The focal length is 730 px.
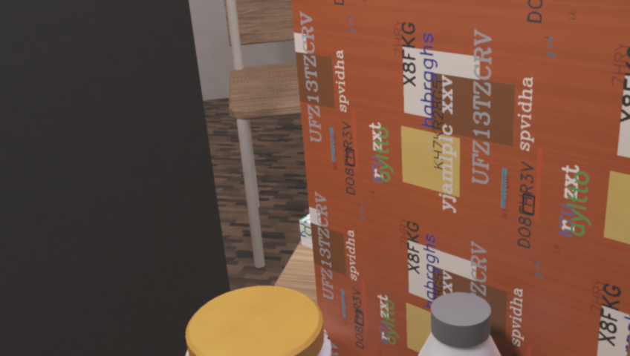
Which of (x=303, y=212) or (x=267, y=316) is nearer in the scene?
(x=267, y=316)

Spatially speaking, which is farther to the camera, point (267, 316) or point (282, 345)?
point (267, 316)

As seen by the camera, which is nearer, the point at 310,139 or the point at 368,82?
the point at 368,82

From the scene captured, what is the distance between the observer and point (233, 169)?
2656 millimetres

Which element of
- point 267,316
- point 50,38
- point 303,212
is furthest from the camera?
point 303,212

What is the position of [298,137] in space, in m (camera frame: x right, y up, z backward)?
(-0.067, 0.163, -2.911)

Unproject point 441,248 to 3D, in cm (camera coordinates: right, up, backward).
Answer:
(7.1, -3.9, -40.6)

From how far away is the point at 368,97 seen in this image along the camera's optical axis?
1.326 ft

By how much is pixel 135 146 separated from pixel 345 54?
2.291ft

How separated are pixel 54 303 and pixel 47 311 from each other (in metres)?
0.015

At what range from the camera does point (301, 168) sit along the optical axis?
2615 mm

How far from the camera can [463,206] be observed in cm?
38.5

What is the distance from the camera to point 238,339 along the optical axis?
378 mm

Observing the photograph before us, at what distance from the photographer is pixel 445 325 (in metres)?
0.359

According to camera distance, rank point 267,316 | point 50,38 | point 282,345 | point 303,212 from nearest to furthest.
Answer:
1. point 282,345
2. point 267,316
3. point 50,38
4. point 303,212

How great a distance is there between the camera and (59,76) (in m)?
0.869

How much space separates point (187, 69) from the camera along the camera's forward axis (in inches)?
47.11

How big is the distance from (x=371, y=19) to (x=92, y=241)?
0.673 metres

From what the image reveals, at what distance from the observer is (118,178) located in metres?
1.005

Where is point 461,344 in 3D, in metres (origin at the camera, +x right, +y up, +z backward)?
(0.073, -0.083, -0.360)

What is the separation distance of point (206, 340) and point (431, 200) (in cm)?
14.2

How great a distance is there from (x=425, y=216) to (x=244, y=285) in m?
1.555

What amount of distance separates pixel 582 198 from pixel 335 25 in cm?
16.1
